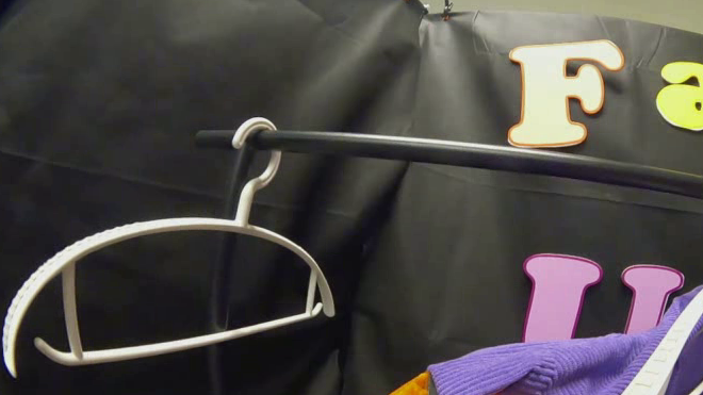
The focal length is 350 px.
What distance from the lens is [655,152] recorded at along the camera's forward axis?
451mm

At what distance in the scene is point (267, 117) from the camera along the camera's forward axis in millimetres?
463

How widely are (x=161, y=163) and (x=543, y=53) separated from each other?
0.779 metres

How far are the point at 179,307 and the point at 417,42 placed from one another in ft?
2.700

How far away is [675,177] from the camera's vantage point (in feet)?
0.462

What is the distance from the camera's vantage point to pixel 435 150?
0.197 meters

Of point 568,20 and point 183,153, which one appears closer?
point 183,153

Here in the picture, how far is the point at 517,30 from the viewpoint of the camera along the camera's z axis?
718 mm

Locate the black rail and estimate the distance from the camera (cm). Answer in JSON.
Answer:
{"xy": [510, 157], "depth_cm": 18.0}

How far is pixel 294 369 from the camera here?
57.2cm

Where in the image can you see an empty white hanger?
(168, 230)

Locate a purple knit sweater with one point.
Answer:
[573,375]

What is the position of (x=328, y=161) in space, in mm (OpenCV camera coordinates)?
(-40, -68, 568)

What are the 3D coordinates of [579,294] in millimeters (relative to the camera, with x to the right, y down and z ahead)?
(393, 195, 477)

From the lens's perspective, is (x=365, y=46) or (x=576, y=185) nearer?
(x=576, y=185)

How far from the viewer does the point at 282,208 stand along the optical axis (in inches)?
19.81

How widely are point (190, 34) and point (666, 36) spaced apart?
97.6 centimetres

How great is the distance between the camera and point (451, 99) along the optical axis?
738 millimetres

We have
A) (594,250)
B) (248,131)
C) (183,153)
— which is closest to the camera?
(248,131)

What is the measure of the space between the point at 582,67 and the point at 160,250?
0.836 m
